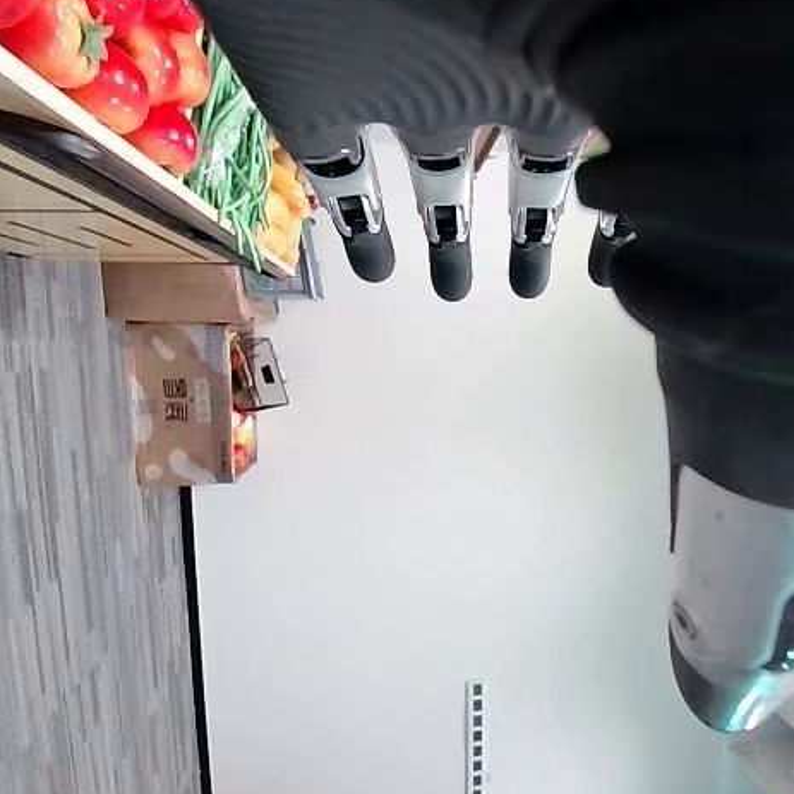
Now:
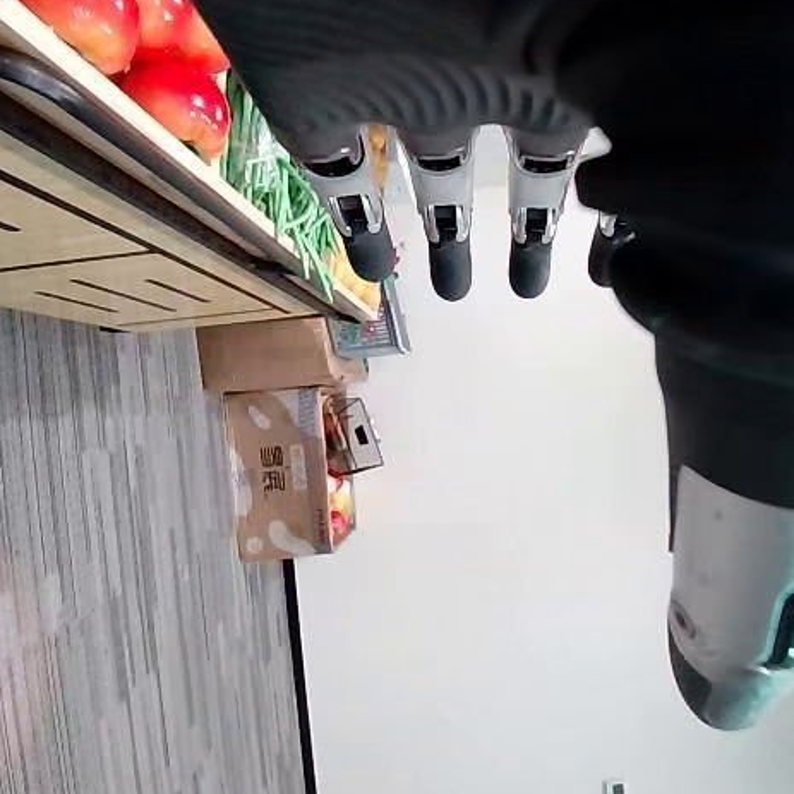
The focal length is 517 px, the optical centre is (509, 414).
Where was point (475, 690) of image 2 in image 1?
[362, 609]
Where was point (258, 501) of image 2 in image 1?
[158, 430]
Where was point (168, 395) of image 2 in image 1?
[72, 321]
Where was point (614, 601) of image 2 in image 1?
[490, 537]
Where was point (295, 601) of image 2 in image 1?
[191, 525]
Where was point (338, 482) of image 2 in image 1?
[242, 417]
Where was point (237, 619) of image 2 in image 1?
[134, 539]
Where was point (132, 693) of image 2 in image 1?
[37, 597]
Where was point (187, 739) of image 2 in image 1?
[86, 642]
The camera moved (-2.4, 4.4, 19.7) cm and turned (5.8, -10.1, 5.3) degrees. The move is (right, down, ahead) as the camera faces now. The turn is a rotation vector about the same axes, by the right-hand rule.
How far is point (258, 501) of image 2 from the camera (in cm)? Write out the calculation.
Same point in image 1: (158, 430)
Lens distortion: small
Corrected for the turn = (158, 430) rotated by (-5.8, 10.1, -5.3) degrees = (280, 505)
Parallax in x = 280 - 258 = 22 px
Pixels from centre = 280 - 509 = -229 px
Depth = (focal length * move right - pixels from centre * move ahead) / parallax = (517 * (-2.4) - (-229) * 19.7) / 22 = (-1240.8 - (-4511.3)) / 22 = 3270.5 / 22 = 148.7 cm
